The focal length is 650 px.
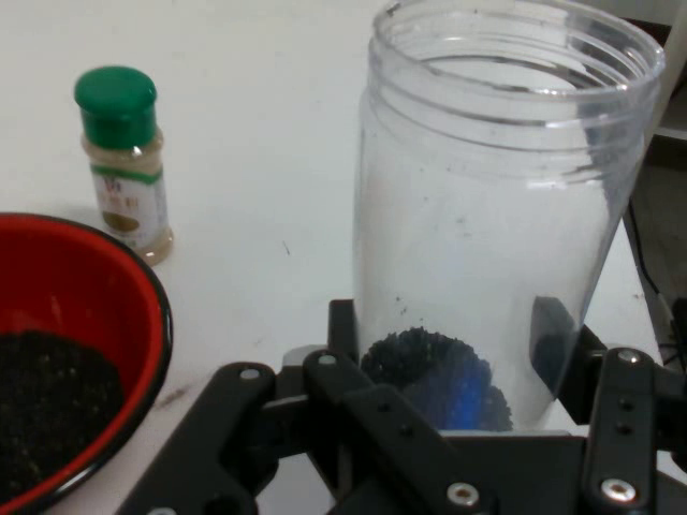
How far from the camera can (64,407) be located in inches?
11.26

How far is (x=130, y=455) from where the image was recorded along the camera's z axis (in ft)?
0.925

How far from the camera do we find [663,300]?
53.47 inches

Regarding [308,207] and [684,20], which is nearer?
[308,207]

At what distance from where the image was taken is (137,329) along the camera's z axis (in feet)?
0.900

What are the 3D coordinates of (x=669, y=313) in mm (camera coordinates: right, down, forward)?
(662, 118, 1335)

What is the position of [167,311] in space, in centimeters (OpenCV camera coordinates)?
(-7.1, 2.3, 26.4)

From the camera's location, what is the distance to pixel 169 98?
0.500 metres

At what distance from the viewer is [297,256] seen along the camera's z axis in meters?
0.387

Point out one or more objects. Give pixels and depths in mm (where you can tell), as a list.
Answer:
- clear plastic jar (500, 215)
- red bowl (64, 354): 303 mm
- small green-capped spice bottle (125, 162): 314 mm

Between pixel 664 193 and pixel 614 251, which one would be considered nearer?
pixel 614 251

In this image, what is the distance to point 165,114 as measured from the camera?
19.04 inches

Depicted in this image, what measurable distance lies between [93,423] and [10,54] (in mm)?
367

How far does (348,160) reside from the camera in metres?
0.468

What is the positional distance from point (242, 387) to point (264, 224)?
0.905 feet

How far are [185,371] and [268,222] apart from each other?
12.2 centimetres

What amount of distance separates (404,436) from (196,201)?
0.331m

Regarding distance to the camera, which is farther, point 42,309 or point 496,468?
point 42,309
